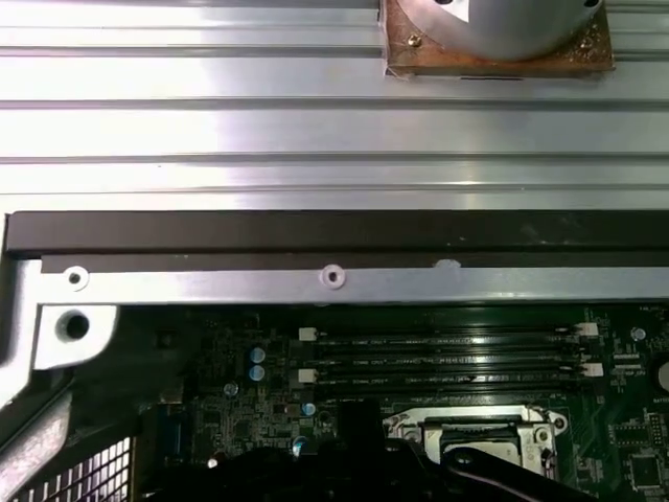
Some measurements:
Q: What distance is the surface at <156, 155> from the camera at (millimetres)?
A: It's about 258 millimetres away.
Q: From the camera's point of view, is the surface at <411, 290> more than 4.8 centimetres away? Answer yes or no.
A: Yes.
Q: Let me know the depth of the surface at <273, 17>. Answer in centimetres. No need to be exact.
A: It's roughly 29 centimetres from the lens.
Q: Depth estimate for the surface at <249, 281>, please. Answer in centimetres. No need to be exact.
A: The surface at <249, 281> sits about 8 centimetres away.
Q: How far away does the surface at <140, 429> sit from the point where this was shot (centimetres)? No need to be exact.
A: Depth: 19 centimetres.
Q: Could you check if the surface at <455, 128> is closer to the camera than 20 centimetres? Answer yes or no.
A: No.
